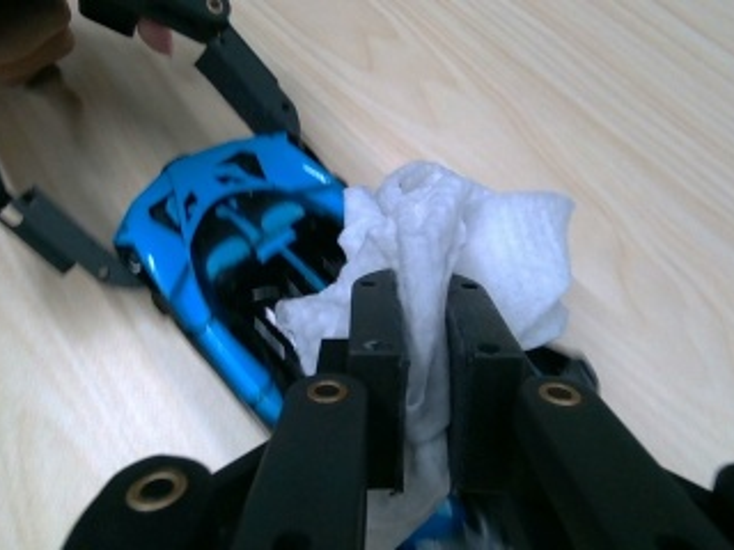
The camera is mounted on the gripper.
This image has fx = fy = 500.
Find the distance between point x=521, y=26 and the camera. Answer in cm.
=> Close to 22.4 cm.
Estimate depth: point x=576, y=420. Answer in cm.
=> Looks like 6.0 cm.
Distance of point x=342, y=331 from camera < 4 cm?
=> No
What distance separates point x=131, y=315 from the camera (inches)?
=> Roughly 6.2 in from the viewpoint.
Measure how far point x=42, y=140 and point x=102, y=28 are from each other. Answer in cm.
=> 6.8 cm or so.
